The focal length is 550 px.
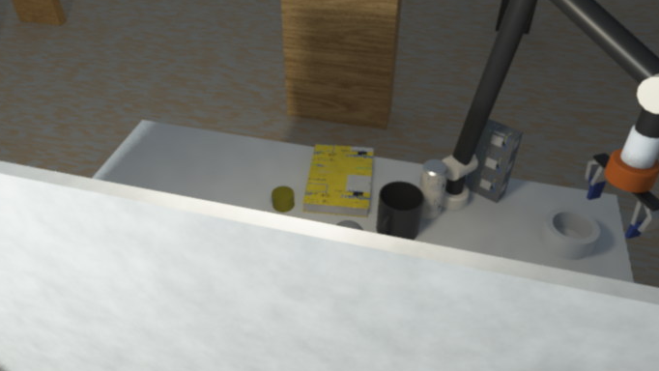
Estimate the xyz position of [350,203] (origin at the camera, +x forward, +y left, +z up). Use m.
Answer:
(1.213, -0.045, -0.039)

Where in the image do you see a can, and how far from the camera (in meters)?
(433, 186), 1.150 meters

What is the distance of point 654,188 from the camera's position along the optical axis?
2.456 meters

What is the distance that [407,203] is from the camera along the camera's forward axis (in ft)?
3.933

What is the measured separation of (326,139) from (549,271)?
87.00 inches

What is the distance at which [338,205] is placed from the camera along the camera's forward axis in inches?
47.58

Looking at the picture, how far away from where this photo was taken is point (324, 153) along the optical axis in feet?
4.408

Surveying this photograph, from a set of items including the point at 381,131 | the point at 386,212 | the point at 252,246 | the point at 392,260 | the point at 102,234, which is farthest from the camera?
the point at 381,131

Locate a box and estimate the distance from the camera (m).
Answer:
(494, 160), 1.199 m

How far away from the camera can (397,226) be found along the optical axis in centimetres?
112.9

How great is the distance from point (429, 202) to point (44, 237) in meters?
0.762

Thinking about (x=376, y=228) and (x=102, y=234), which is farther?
(x=376, y=228)

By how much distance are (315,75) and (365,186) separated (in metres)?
1.501

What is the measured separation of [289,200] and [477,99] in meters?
0.450

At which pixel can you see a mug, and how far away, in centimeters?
(399, 201), 120.2 centimeters

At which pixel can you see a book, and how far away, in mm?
[339,181], 1268 mm

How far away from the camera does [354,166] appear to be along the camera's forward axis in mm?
1306

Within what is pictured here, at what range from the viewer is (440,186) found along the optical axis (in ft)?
3.781

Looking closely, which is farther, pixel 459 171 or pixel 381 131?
pixel 381 131

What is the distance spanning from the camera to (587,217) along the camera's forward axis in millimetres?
1161

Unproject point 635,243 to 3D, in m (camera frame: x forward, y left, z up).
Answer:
(2.219, -1.191, -0.227)
